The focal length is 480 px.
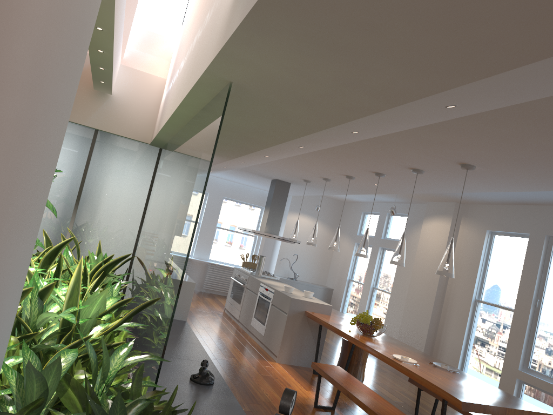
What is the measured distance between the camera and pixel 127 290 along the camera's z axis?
5426mm

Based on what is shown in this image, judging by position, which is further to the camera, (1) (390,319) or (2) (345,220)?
(2) (345,220)

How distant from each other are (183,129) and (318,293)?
7.08m

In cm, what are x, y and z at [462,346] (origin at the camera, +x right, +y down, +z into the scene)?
(261, 195, 673)

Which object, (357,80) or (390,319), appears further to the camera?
(390,319)

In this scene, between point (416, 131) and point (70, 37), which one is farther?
point (416, 131)

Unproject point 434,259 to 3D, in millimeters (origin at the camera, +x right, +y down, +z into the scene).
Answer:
(2484, 820, 7532)

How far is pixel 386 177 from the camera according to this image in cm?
570

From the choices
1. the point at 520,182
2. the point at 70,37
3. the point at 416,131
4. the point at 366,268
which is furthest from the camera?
the point at 366,268

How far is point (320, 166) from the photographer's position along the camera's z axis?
605 cm

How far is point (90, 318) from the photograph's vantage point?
261 centimetres

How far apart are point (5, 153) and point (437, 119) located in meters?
2.47

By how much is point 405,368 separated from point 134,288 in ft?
8.59

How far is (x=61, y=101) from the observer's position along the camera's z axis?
1.64 m

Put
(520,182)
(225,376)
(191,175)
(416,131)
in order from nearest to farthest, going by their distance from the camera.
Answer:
(191,175), (416,131), (520,182), (225,376)

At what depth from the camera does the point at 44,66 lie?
1.57 m

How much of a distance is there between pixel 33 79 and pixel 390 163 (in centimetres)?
385

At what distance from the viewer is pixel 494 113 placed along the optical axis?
2.82 m

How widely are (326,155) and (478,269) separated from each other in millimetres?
3149

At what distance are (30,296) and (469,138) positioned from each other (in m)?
2.98

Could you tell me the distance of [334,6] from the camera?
1.52 metres

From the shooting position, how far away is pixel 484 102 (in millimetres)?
2429

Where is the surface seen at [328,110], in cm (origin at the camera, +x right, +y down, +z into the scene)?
(29, -54, 266)
